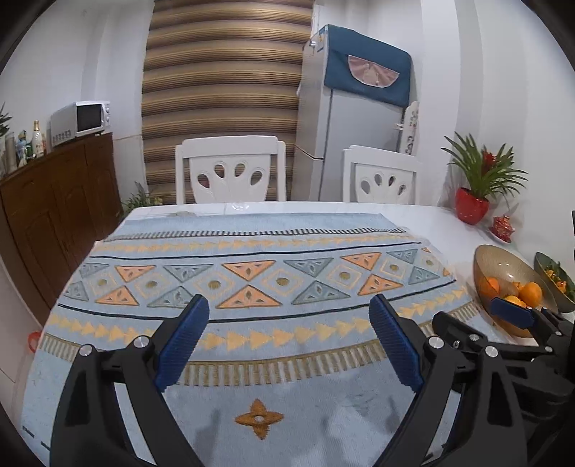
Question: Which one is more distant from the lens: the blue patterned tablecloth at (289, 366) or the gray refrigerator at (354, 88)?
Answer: the gray refrigerator

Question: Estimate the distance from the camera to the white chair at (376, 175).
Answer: 76.4 cm

